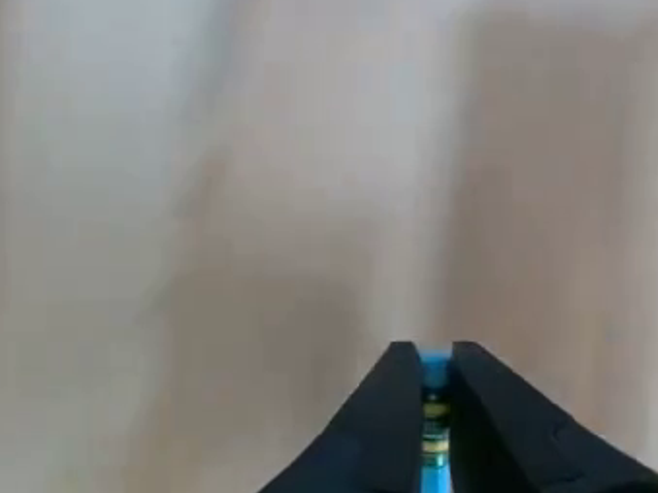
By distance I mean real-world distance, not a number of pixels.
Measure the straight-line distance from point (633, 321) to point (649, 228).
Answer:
1.8 centimetres.
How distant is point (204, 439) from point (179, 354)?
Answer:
1.7 centimetres.
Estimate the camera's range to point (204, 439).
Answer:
12.3 centimetres.
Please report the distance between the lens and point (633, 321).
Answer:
11.7 centimetres.
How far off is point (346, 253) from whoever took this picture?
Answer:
12.1 centimetres.
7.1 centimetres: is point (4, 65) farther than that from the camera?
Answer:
Yes.
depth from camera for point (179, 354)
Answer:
12.3 centimetres.
